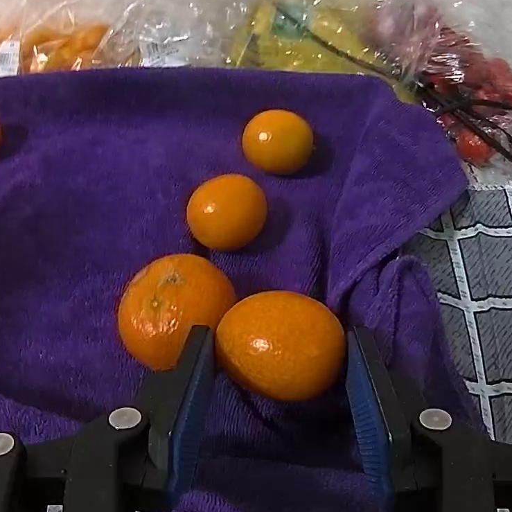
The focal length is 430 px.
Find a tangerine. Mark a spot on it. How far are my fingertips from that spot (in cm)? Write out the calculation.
Where the fingertips would meet: at (283, 347), depth ≈ 12.9 cm
Tangerine: at (280, 343), depth ≈ 10.7 cm
Forward = object depth - fingertip depth = 10.7 - 12.9 = -2.2 cm
Right of the fingertips ≈ -0.1 cm
Down from the fingertips ≈ -0.7 cm
Straight-line distance = sqrt(forward^2 + right^2 + down^2) = sqrt((-2.2)^2 + (-0.1)^2 + (-0.7)^2) = 2.3 cm
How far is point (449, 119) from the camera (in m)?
0.230
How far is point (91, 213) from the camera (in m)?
0.201
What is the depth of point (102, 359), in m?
0.149
